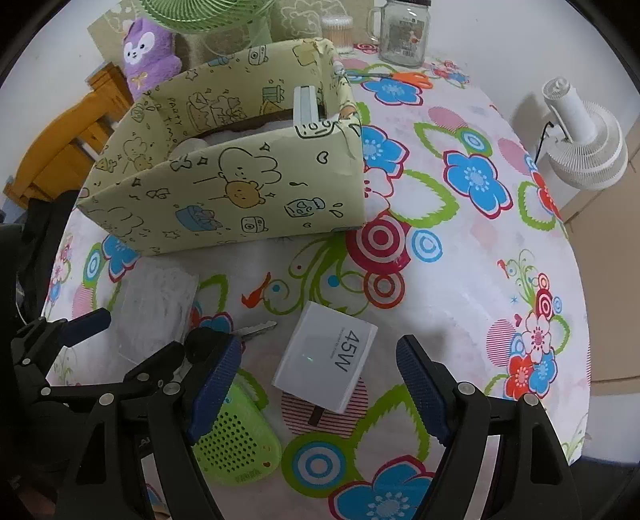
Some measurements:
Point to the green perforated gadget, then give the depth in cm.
[235, 444], 13.3 cm
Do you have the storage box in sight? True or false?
true
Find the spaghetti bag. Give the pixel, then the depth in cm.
not in frame
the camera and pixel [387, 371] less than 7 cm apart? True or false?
false
